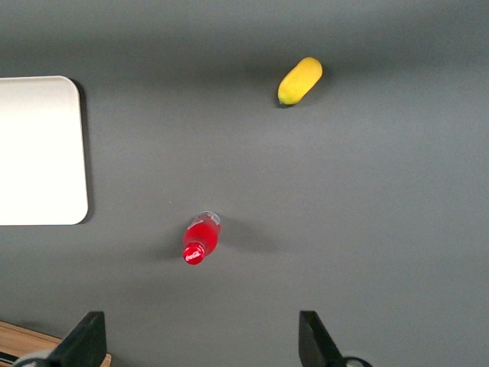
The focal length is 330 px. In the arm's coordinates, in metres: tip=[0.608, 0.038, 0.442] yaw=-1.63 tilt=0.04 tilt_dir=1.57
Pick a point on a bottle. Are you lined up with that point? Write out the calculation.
Bottle: at (201, 237)
Going straight down, the gripper lands at: (226, 200)
Gap right in the image ≈ -0.031 m
Gap up in the image ≈ -0.034 m
Image right, in the arm's axes = (cos(yaw), sin(yaw)) = (cos(-1.63), sin(-1.63)) = (-0.059, -0.998)
Image up, in the arm's axes = (-sin(yaw), cos(yaw)) = (0.998, -0.059)
Move = gap right · image right + gap up · image up = -0.031 · (-0.059, -0.998) + (-0.034) · (0.998, -0.059) = (-0.032, 0.033) m
New position = tip + move = (0.608, 0.038) + (-0.032, 0.033) = (0.576, 0.071) m
Length of the move = √((-0.032)² + 0.033²) = 0.046 m
Lined up (within 0.02 m)? 0.046 ≥ 0.02, so no
